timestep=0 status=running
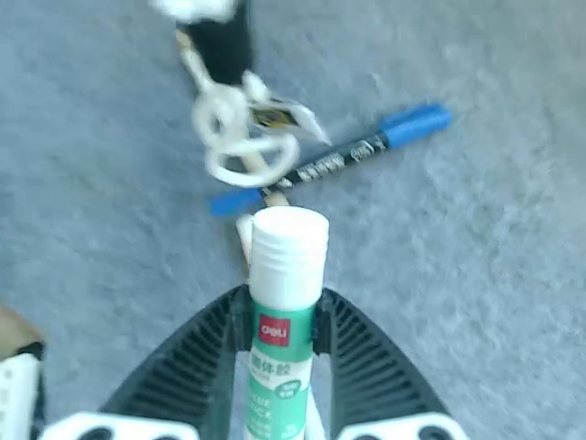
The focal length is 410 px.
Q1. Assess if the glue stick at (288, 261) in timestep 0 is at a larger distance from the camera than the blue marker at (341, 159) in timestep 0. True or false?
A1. False

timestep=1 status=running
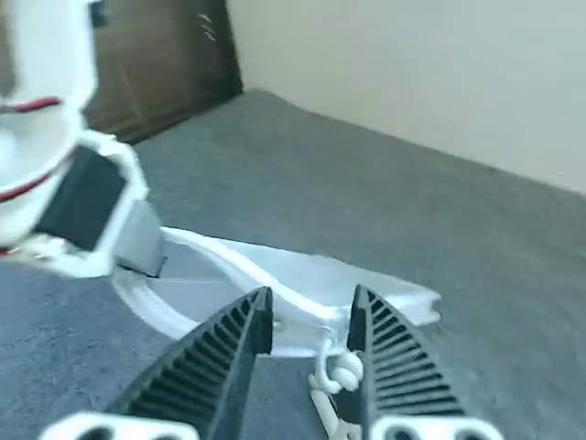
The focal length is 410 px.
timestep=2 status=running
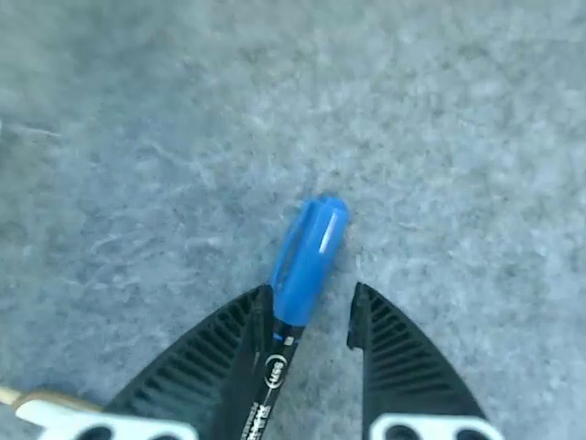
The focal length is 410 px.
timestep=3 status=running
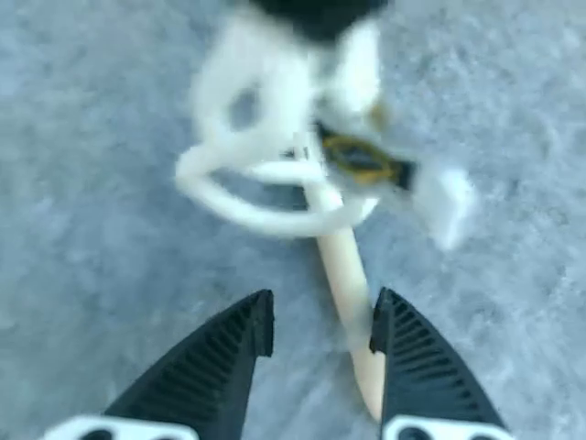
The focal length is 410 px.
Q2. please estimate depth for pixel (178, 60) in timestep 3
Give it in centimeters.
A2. 13.8

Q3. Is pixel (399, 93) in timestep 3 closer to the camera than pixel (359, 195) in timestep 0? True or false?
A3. True

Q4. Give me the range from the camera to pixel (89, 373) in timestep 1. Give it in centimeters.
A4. 34.5

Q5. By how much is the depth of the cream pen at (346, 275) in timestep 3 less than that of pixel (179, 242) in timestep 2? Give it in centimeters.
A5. 2.3

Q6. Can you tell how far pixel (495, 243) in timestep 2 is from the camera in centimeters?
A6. 12.5

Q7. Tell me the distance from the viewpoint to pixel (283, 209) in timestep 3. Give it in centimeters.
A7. 13.4

